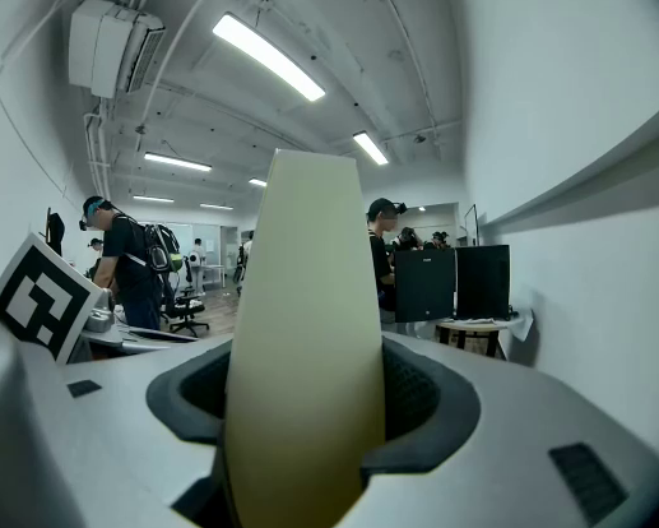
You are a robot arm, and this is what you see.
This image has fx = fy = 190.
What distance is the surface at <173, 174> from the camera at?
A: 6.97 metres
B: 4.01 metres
B: 4.01 metres
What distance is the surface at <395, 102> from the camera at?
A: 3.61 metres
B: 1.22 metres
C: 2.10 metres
C: 2.10 metres
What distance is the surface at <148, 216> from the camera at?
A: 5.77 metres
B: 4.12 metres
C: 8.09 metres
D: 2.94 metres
B: 4.12 metres
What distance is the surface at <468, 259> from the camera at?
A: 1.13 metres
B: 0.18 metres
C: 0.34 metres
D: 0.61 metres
A: 1.13 metres
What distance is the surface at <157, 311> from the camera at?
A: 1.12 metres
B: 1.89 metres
A: 1.12 metres
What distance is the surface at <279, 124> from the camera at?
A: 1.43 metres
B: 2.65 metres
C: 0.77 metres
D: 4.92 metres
B: 2.65 metres
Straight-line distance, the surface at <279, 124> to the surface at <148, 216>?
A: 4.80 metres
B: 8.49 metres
A: 4.80 metres
